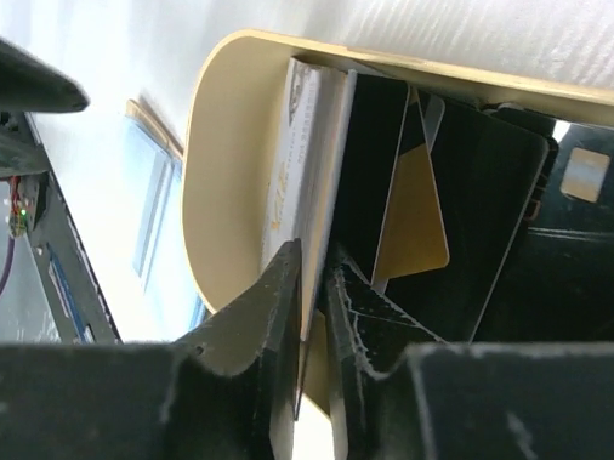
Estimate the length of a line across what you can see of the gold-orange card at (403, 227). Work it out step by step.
True size ≈ 3.0 cm
Endpoints: (393, 173), (413, 273)
Apparent size = √((413 - 393)² + (273 - 173)²) = 102 px
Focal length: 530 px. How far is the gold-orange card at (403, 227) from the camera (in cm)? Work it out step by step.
Distance = focal length × true size / apparent size = 530 × 3.0 / 102 = 15.6 cm
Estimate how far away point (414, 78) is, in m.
0.145
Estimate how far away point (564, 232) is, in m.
0.124
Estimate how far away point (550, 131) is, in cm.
12.5
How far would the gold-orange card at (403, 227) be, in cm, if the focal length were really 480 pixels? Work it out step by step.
Distance = focal length × true size / apparent size = 480 × 3.0 / 102 = 14.1 cm
